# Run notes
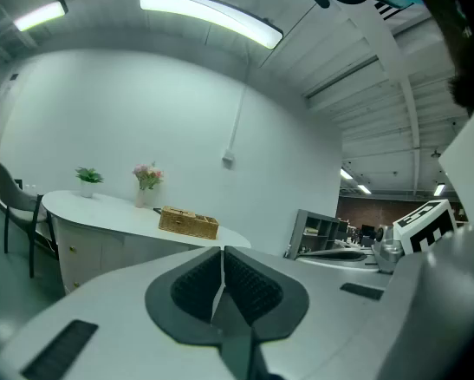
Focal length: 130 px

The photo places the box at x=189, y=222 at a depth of 65 centimetres.
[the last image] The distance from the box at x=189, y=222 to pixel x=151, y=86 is 129 centimetres.
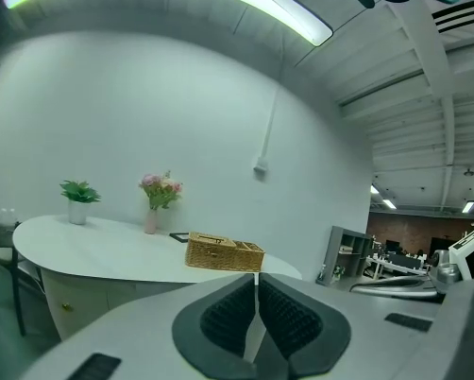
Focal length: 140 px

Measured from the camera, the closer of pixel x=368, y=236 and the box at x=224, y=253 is the box at x=224, y=253.
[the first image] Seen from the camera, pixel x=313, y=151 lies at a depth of 176 centimetres.
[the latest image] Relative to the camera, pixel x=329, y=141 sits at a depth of 145 centimetres.
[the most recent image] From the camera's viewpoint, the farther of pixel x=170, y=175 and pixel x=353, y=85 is pixel x=353, y=85.
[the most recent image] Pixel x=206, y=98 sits 100 centimetres from the camera.
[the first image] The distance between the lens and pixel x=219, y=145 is 117 centimetres.
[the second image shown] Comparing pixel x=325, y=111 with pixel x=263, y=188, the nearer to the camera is pixel x=263, y=188.
